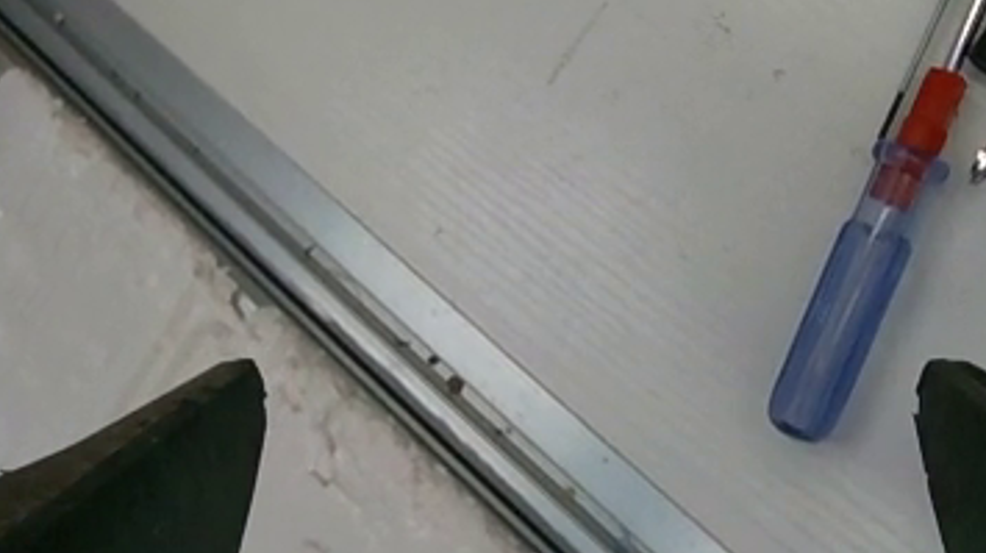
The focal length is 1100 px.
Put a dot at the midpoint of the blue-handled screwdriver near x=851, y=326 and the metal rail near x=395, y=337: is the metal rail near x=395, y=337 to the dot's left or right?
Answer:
left
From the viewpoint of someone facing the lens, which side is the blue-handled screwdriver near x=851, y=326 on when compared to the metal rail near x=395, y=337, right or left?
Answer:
left
